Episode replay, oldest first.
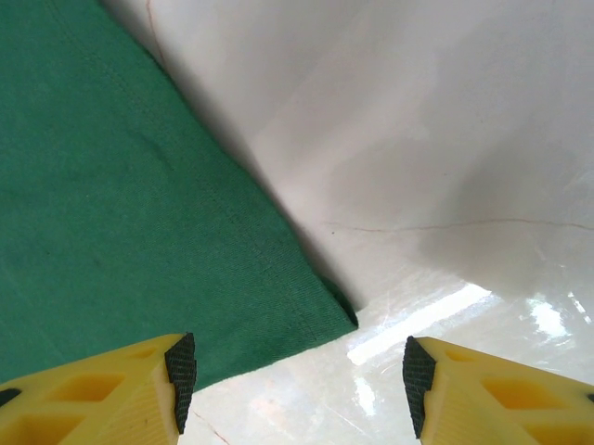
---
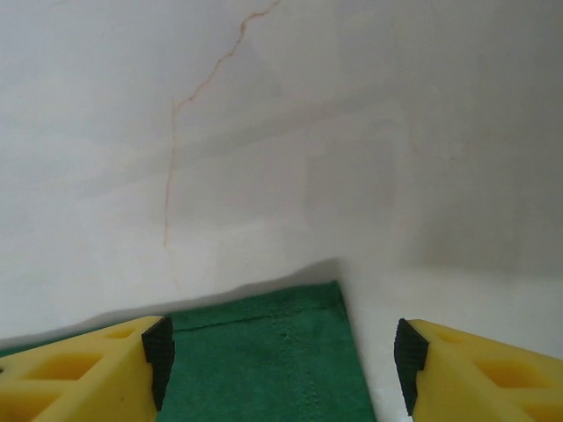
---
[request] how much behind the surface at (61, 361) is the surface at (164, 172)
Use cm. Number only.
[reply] 5.5
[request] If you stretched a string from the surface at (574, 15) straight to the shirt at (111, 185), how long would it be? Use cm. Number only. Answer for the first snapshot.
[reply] 16.8
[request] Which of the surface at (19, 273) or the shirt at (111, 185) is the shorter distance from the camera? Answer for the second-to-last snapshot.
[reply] shirt at (111, 185)
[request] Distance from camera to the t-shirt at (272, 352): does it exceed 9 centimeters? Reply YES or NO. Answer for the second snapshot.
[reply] YES.
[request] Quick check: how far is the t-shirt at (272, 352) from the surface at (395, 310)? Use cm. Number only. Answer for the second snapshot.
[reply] 4.6
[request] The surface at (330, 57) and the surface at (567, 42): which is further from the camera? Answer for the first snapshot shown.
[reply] surface at (330, 57)
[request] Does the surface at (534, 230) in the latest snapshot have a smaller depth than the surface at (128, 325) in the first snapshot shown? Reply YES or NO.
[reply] YES.
